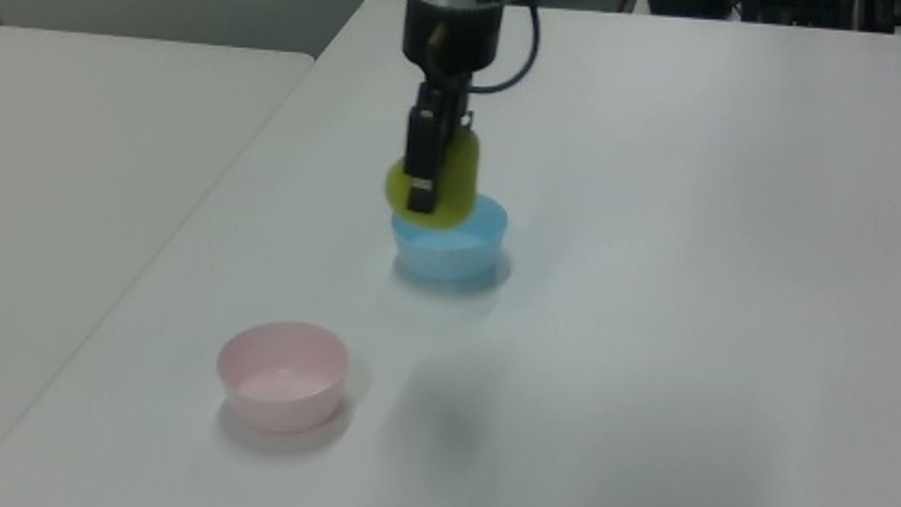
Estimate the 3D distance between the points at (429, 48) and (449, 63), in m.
0.019
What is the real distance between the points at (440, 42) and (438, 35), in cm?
0.5
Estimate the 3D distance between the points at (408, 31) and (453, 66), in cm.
4.5
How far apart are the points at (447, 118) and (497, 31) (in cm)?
7.6
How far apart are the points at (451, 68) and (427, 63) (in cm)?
1.9
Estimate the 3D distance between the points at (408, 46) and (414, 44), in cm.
1.0
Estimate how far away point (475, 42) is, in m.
0.990
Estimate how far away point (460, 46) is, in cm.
98.9
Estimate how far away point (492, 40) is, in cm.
100.0
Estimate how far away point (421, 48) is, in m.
1.001
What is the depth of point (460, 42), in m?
0.987
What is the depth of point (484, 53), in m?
0.999
